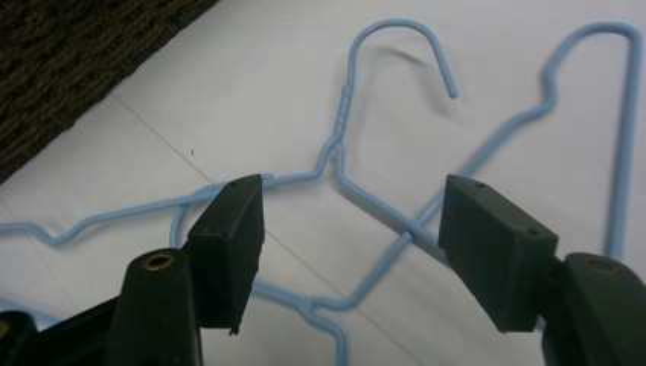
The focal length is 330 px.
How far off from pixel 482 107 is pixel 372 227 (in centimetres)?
8.9

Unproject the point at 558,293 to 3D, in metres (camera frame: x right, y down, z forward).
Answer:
(0.047, 0.022, 0.065)

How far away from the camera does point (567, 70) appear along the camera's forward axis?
0.583 ft

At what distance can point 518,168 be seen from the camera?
16.1cm

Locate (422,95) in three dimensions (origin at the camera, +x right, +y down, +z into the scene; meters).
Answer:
(0.057, -0.050, 0.186)

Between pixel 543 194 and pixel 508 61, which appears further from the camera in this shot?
pixel 508 61

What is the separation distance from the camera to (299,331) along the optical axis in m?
0.15

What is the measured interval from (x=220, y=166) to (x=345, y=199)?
0.244 ft

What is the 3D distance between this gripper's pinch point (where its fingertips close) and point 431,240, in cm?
6.0

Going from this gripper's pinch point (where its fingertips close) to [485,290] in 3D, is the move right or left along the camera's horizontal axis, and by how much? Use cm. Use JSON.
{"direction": "right", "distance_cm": 3.1}

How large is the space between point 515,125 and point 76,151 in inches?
10.20

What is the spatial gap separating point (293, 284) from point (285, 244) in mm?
20

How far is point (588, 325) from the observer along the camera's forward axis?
0.05m

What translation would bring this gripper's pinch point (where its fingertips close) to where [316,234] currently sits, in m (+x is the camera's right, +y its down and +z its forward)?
(-0.012, 0.017, 0.051)

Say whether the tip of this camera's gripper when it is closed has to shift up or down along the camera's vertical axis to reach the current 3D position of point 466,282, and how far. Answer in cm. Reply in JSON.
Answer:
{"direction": "down", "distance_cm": 1.9}

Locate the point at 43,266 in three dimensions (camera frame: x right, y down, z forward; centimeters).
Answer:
(-15.3, 4.5, 18.0)

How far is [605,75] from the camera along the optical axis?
17.3 cm

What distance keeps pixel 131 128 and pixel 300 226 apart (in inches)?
5.17

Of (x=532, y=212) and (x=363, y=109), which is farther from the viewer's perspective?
(x=363, y=109)

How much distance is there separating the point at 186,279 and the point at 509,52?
20.6cm

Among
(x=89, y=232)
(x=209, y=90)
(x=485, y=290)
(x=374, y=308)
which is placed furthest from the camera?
(x=209, y=90)

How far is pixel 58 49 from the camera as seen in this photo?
0.19m

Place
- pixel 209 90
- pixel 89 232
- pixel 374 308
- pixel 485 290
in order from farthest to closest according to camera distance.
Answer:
pixel 209 90, pixel 89 232, pixel 374 308, pixel 485 290

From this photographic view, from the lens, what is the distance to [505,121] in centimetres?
17.2

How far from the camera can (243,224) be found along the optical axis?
0.08 metres

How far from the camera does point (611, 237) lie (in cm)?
14.2

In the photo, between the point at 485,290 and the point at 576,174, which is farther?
the point at 576,174
